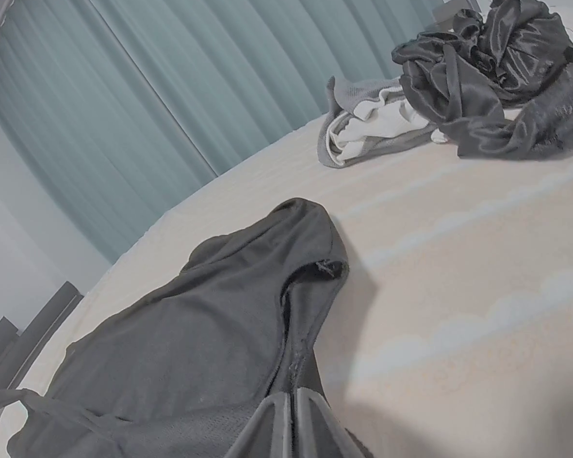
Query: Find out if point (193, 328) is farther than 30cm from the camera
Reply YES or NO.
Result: NO
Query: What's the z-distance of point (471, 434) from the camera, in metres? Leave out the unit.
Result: 0.058
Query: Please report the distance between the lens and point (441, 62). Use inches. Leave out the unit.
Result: 9.1
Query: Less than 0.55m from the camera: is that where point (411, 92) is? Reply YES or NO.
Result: YES
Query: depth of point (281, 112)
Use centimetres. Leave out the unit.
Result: 146.5
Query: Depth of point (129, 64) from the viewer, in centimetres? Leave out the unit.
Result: 129.4
